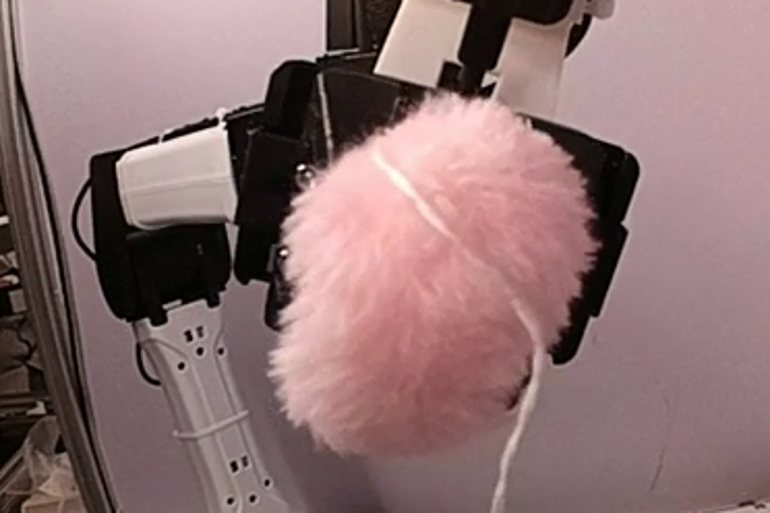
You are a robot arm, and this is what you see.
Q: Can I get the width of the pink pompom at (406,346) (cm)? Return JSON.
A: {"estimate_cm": 4.0}
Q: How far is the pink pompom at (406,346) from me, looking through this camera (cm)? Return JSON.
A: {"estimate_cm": 9.3}
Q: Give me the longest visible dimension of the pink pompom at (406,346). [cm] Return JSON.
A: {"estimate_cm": 5.6}
